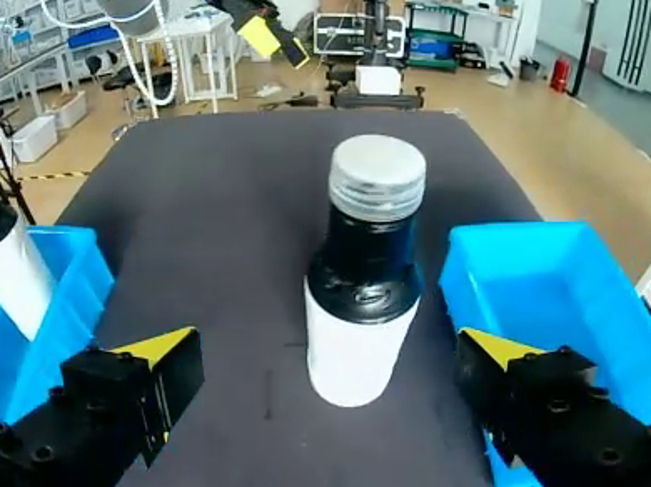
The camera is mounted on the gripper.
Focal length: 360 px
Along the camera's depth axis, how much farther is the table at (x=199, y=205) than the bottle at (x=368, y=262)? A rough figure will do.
approximately 27 cm
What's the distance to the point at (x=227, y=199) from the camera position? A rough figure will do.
approximately 44 cm
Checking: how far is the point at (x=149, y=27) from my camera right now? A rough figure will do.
approximately 43 cm
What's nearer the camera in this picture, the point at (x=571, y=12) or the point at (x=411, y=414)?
the point at (x=411, y=414)
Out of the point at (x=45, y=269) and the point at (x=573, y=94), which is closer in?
the point at (x=45, y=269)
